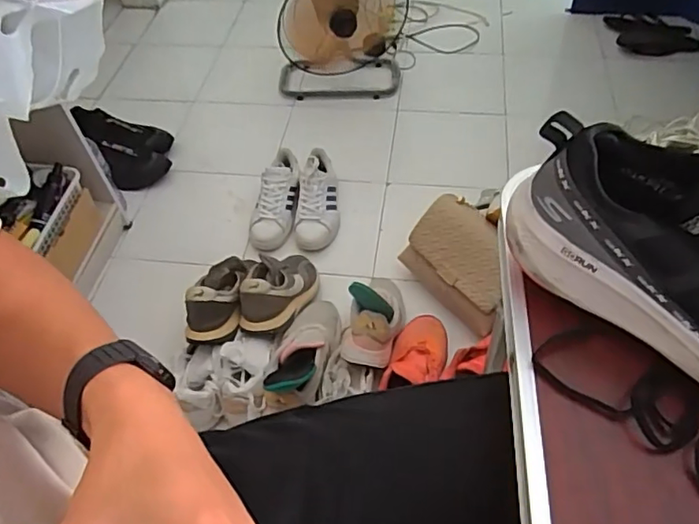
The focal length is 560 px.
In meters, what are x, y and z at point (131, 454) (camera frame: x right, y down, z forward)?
(-0.101, 0.090, 0.261)

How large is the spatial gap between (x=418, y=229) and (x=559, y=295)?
71.3cm

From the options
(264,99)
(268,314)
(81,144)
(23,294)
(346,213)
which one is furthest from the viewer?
(264,99)

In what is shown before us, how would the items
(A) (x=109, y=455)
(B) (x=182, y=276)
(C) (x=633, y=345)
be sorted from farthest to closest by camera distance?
1. (B) (x=182, y=276)
2. (C) (x=633, y=345)
3. (A) (x=109, y=455)

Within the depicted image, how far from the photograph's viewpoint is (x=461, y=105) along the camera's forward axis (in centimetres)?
151.6

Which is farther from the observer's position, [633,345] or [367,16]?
[367,16]

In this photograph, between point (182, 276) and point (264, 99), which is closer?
point (182, 276)

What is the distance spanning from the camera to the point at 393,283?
3.847ft

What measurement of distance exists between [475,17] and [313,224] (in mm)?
982

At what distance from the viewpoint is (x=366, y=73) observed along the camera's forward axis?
5.299 feet

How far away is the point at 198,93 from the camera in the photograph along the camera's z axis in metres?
1.651

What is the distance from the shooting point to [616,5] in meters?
1.706

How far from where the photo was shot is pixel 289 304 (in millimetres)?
1021

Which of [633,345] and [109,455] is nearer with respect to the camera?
[109,455]

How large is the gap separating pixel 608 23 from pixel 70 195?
160.6 centimetres

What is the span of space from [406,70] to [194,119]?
626 millimetres

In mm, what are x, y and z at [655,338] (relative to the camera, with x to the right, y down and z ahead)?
(203, 50, 364)

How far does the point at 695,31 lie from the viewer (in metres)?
1.589

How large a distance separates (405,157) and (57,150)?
84.2 centimetres

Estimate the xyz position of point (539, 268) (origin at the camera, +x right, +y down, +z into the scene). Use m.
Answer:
(0.136, 0.004, 0.396)

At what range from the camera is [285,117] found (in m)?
1.542

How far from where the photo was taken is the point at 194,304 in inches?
38.77

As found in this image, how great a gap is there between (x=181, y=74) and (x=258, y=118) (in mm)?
345
